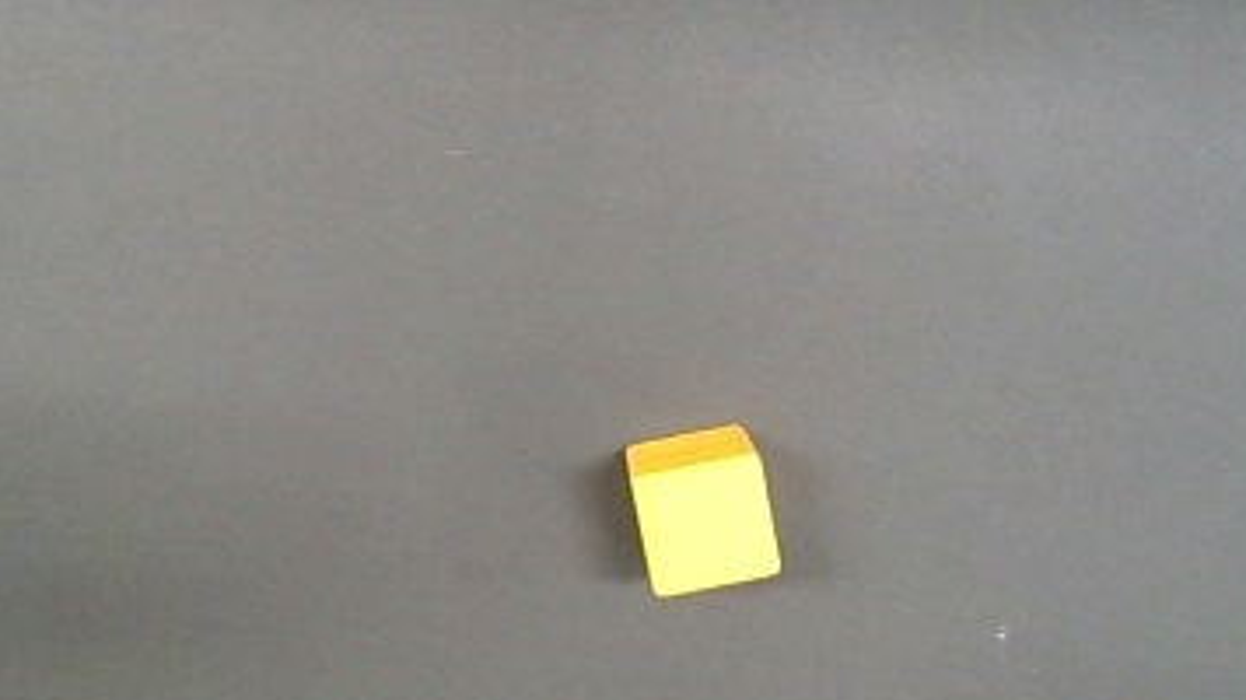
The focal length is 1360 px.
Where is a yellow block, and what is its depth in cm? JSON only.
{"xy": [698, 481], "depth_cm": 51.8}
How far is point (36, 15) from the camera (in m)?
0.544
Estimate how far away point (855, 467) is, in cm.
56.7
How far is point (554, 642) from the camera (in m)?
0.581
